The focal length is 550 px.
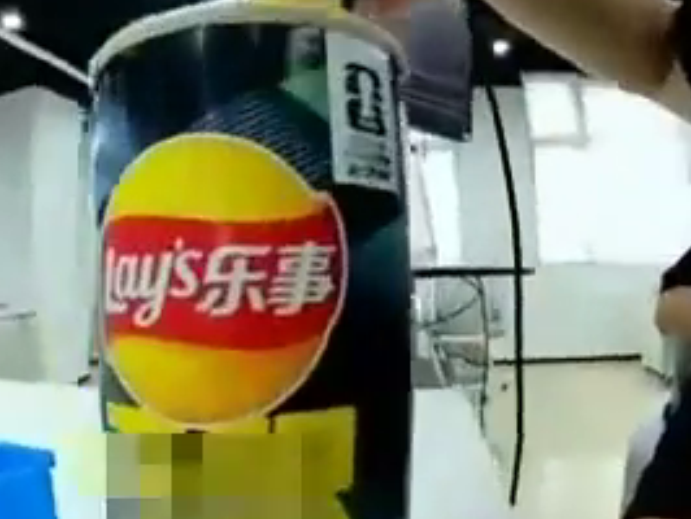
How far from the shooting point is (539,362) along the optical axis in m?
4.739

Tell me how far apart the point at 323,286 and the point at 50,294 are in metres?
4.484

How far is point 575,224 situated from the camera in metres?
4.700

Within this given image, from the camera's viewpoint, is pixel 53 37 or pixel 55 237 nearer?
pixel 53 37

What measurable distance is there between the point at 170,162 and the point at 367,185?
0.104 ft

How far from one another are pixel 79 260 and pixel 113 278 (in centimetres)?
476.5

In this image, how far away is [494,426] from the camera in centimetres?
293.5

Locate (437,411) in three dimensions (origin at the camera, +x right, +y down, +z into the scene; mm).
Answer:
(109, 172, 608)

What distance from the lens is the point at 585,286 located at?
4.660 m

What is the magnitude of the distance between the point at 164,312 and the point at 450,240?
484.2 centimetres

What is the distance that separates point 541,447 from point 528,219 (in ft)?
8.537

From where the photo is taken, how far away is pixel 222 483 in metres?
0.078

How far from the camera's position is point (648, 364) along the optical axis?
4.386 metres

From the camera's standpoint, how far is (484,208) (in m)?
4.803

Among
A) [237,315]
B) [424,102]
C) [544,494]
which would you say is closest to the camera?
[237,315]

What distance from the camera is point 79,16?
3.259 metres

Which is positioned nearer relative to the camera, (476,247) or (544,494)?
(544,494)

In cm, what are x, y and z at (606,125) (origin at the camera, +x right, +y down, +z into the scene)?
(249.2, -129.7, 467.5)

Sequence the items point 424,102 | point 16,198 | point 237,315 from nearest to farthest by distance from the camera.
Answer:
point 237,315 < point 424,102 < point 16,198

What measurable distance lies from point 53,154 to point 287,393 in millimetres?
4726

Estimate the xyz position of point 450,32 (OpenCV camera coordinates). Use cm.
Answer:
(24.6, -50.7, 113.7)

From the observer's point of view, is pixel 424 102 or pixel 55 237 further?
pixel 55 237

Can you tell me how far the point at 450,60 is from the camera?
1140 mm
